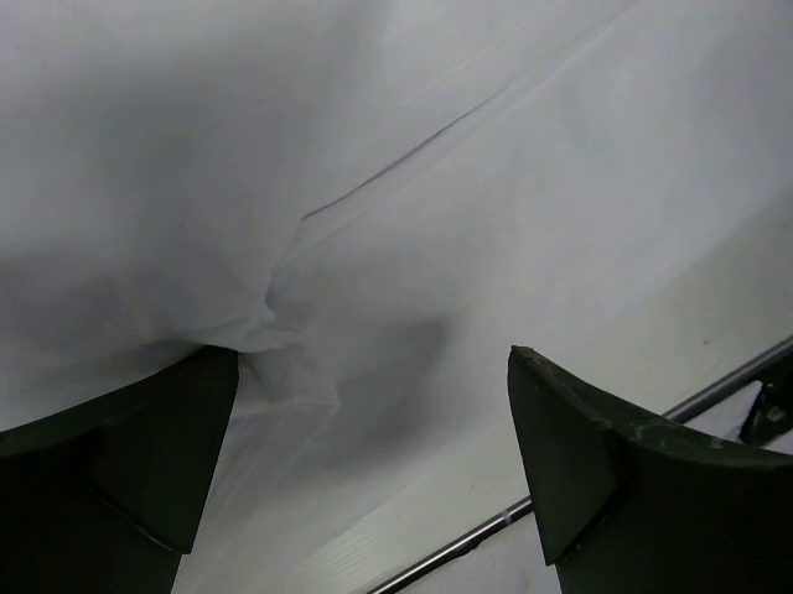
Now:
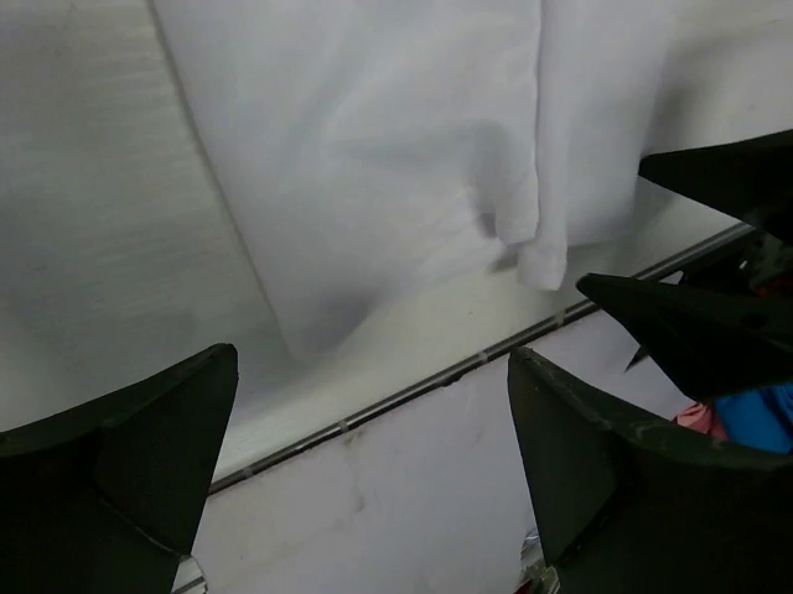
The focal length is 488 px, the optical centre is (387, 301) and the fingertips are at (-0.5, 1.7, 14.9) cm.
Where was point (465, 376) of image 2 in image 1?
[485, 542]
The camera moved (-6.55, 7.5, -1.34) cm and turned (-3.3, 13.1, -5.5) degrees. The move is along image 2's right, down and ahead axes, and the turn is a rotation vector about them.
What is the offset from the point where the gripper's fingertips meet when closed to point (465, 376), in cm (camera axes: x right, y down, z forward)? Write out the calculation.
Same point in image 1: (485, 542)
Lens distortion: small
Without the rotation = (485, 542) rotated by (3.3, -13.1, 5.5) degrees = (350, 508)
Parallax in y = 508 − 376 = 132 px
Pixels from centre = 508 − 301 = 207 px
Depth = (focal length × move down − pixels from centre × move ahead) ÷ parallax = (488 × 7.5 − 207 × (-1.34)) ÷ 132 = (3660 − (-277.38)) ÷ 132 = 3937.38 ÷ 132 = 29.8 cm
Right of the camera = (x − centre x) × depth ÷ focal length = (465 − 387) × 29.8 ÷ 488 = 4.8 cm
Down from the camera = (y − centre y) × depth ÷ focal length = (376 − 301) × 29.8 ÷ 488 = 4.6 cm
From the fingertips = (right, down, depth) − fingertips = (4.8, 4.6, 29.8) − (-0.5, 1.7, 14.9) = (5.3, 2.9, 14.9) cm
Would closing now pinch that exact spot? no
